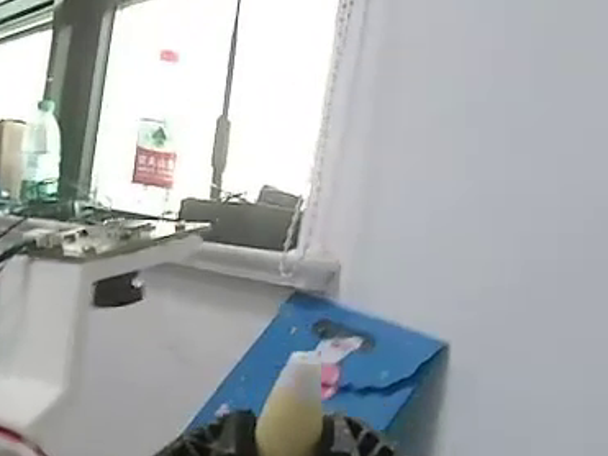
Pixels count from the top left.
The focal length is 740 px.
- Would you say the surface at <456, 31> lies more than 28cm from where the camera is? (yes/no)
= yes
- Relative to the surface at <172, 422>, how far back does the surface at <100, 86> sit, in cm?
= 60.2
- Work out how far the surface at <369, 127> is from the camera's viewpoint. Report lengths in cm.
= 69.6
